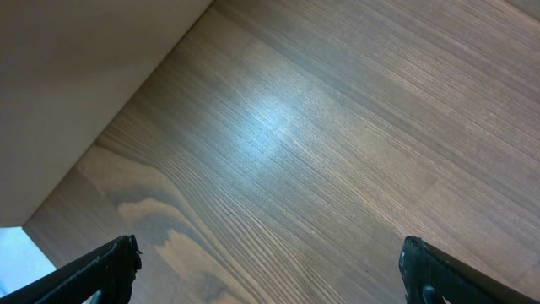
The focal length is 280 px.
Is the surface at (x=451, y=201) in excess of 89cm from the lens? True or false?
False

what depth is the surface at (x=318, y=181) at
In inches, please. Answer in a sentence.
The surface at (x=318, y=181) has a depth from the camera of 16.8in.

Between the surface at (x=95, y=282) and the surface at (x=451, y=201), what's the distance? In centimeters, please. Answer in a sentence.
The direct distance between the surface at (x=95, y=282) and the surface at (x=451, y=201) works out to 45.1cm.

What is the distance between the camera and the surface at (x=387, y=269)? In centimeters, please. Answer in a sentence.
The surface at (x=387, y=269) lies at roughly 39.6cm from the camera.

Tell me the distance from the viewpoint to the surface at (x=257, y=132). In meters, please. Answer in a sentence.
The distance from the camera to the surface at (x=257, y=132) is 0.451m.

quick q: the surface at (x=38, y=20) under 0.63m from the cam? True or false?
True

